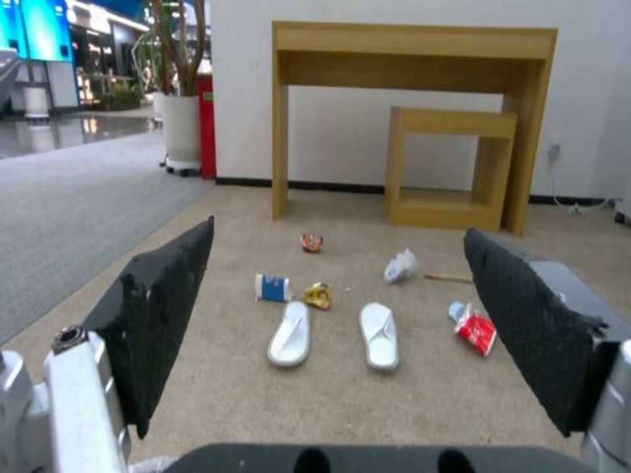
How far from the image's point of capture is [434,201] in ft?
5.830

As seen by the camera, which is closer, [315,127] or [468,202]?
[468,202]

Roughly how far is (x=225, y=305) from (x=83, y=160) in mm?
2722

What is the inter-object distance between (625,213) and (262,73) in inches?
90.99

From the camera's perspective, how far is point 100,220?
161.7 centimetres

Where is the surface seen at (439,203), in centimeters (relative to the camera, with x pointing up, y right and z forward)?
(14.1, 68.2, 173.2)

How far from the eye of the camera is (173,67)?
2469 millimetres

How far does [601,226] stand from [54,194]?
331.7cm

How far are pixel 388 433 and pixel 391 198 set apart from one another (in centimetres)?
125.1

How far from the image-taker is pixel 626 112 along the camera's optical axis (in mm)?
2015

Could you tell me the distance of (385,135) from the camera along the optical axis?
2.159m

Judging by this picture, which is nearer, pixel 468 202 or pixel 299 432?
pixel 299 432

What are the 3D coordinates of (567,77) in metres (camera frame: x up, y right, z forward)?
(0.771, 1.618, 2.003)

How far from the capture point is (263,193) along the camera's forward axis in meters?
2.136

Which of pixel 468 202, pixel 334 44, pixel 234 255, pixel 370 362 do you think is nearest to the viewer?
pixel 370 362

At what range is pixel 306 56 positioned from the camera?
1682 millimetres

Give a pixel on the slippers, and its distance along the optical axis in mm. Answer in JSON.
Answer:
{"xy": [290, 334], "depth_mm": 851}

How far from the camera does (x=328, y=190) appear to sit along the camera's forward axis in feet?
7.411
